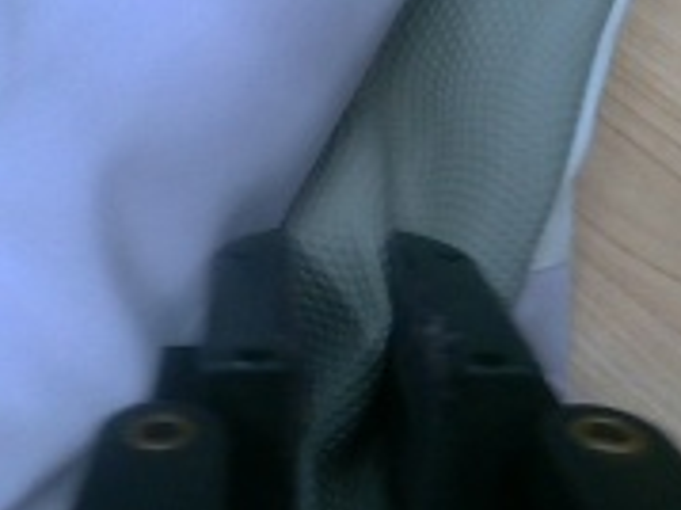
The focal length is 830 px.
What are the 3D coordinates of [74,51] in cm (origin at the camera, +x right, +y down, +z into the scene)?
(-2.6, -2.0, 7.8)

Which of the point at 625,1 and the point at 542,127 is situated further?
the point at 625,1

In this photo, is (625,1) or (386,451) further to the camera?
(625,1)

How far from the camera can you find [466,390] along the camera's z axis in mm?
74

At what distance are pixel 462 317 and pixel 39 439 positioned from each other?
0.135 feet

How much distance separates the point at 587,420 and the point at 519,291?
1.19 inches

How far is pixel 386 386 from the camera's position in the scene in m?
0.090

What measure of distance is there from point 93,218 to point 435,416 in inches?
1.42

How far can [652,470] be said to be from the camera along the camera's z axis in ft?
0.222

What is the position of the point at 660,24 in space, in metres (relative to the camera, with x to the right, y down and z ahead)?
(0.054, -0.040, 0.149)

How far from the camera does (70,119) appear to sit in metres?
0.077

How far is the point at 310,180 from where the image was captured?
0.096m

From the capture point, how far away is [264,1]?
81 mm

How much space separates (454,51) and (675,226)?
0.052 metres

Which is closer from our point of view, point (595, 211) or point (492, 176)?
point (492, 176)

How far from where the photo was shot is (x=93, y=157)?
3.00 inches

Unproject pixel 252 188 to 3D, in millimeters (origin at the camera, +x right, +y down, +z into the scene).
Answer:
(-9, -7, 86)

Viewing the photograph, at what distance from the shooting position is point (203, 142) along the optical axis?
80 mm

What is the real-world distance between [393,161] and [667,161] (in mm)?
60

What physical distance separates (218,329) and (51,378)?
0.053 feet

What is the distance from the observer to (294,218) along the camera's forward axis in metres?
0.094

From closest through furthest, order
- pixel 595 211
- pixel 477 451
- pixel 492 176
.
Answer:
pixel 477 451, pixel 492 176, pixel 595 211

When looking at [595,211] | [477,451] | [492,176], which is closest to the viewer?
[477,451]
